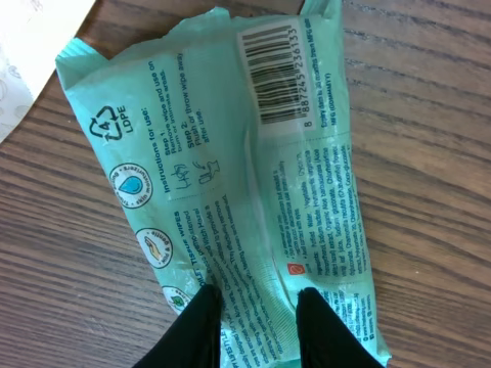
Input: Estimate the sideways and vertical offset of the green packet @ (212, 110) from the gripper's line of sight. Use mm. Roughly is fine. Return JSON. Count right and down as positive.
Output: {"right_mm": -14, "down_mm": -53}
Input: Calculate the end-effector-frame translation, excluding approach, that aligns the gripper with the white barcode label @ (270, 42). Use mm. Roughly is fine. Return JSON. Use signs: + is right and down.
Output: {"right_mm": 0, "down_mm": -69}
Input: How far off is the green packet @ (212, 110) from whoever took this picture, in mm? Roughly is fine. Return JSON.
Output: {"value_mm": 84}
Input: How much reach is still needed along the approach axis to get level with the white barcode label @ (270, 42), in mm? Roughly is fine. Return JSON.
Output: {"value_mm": 19}
